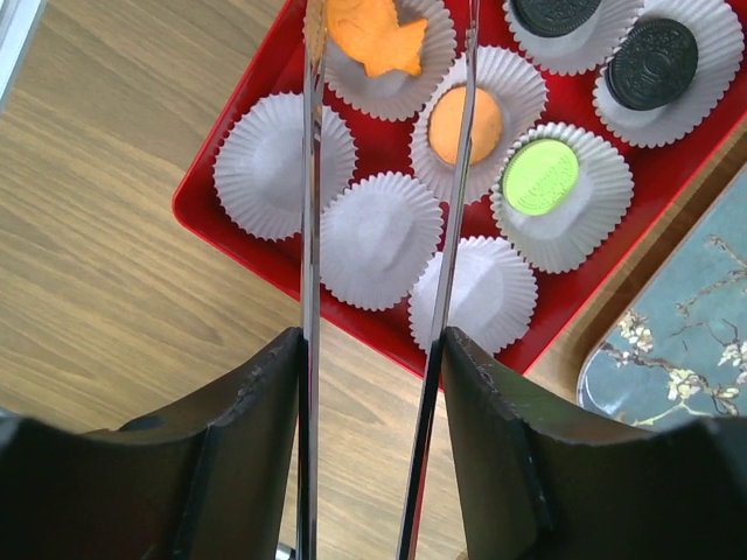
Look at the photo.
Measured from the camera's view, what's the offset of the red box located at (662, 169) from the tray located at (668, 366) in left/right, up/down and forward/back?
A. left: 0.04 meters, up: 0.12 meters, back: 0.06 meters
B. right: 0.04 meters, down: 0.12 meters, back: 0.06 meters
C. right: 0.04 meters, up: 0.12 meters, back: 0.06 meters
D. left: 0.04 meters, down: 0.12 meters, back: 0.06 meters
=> A. left: 0.04 meters, up: 0.12 meters, back: 0.06 meters
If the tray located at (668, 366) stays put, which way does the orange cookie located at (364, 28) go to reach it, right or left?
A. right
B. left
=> A. right
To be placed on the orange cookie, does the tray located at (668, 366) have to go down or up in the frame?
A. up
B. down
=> A. up
